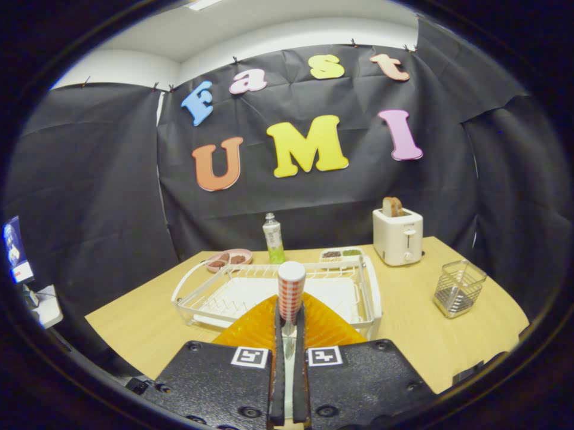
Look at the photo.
What depth does the camera see pixel (309, 123) at? No need to be exact.
Answer: 82 cm.
What depth does the camera see pixel (409, 111) at? No need to be exact.
Answer: 68 cm.
What depth does the camera see pixel (237, 100) at? No need to be exact.
Answer: 86 cm.
What depth does the camera see pixel (255, 122) at? No need to be exact.
Answer: 86 cm.
What depth does the camera see pixel (415, 306) at? No need to be exact.
Answer: 30 cm.
